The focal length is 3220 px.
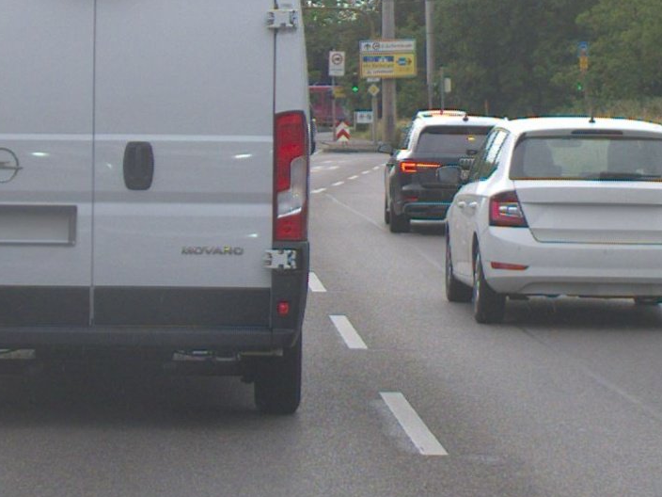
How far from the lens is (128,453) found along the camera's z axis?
549 inches

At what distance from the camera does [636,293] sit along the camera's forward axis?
2166 centimetres

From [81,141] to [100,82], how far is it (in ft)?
0.91

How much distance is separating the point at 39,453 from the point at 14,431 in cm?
69

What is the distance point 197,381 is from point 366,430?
0.83m

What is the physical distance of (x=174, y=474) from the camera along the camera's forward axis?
520 inches

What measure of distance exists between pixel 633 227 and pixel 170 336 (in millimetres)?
7769

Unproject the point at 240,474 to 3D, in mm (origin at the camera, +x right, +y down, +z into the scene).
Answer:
(-379, 936, 13484)

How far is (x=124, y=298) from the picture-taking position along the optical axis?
14.3 meters

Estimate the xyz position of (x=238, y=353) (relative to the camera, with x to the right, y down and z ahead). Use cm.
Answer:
(-41, 46, 1428)

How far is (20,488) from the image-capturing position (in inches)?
498

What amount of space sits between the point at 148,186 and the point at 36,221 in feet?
1.69

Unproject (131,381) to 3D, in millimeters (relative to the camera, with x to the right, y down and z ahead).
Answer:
(-940, 622, 15165)

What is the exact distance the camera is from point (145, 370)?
14.3m

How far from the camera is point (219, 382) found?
15.2 m

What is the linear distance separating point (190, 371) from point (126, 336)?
35 centimetres

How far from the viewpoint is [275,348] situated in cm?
1425

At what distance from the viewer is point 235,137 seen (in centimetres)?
1430
